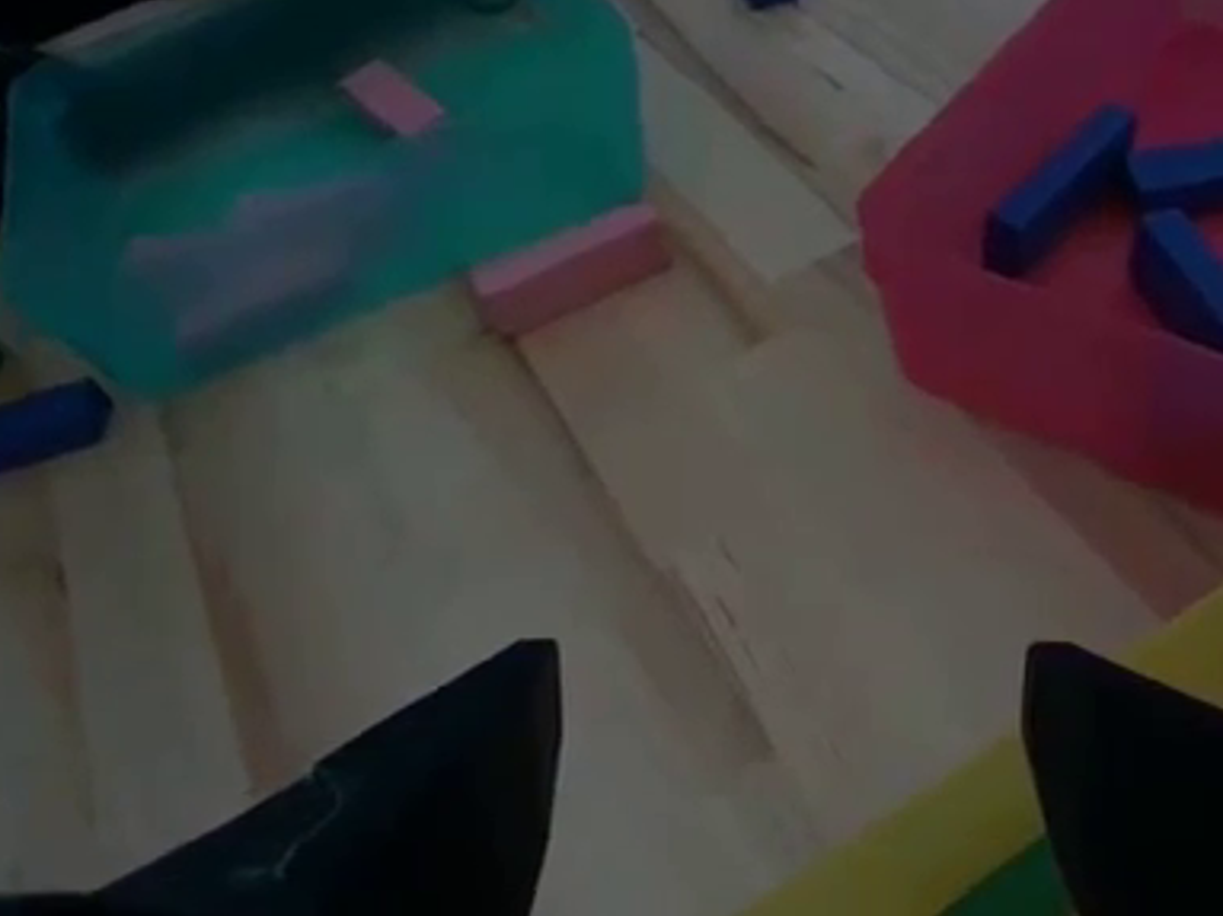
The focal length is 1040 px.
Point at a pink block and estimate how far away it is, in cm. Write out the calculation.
Location: (611, 253)
Edge pixels: (478, 309), (663, 232)
Apparent span = sqrt((663 - 478)^2 + (309 - 232)^2) = 200 px
Physical span: about 7.7 cm
Distance from the camera = focal length * physical span / apparent span = 1040 * 7.7 / 200 = 40.0 cm
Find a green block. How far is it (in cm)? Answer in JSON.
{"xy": [1007, 914], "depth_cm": 22.9}
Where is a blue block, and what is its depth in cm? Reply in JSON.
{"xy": [23, 432], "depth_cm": 40.7}
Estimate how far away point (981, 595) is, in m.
0.304
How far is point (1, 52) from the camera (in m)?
0.498
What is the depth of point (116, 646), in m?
0.351
